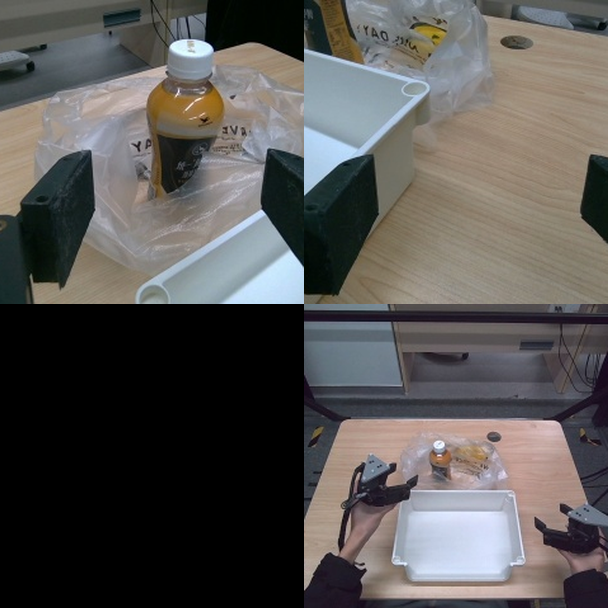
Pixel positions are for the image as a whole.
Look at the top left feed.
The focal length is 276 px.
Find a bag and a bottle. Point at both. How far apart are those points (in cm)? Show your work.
Bag: at (98, 135), depth: about 26.6 cm
Bottle: at (186, 121), depth: about 18.9 cm
Offset across the image: about 7.4 cm
Depth offset = 26.6 - 18.9 = 7.7 cm
Straight-line distance = sqrt(offset across the image^2 + depth offset^2) = sqrt(7.4^2 + 7.7^2) = 10.7 cm
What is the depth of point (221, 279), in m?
0.201
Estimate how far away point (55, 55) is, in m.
1.955
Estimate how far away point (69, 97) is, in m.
0.287
